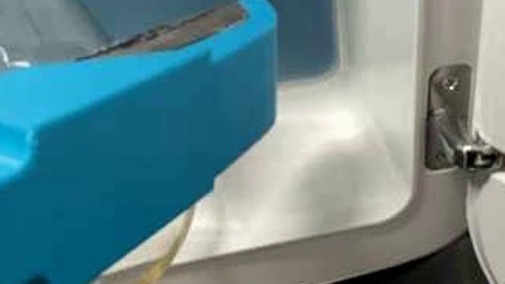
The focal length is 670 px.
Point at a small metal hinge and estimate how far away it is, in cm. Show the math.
Pixel: (451, 145)
Opposite edges: (463, 64), (463, 169)
Span in the image = 169 − 64 = 105 px
True span ≈ 2.8 cm
Distance = focal length × true span / span in the image = 670 × 2.8 / 105 = 17.9 cm
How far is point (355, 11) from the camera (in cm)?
22.4
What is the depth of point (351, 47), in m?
0.240
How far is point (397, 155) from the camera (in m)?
0.206
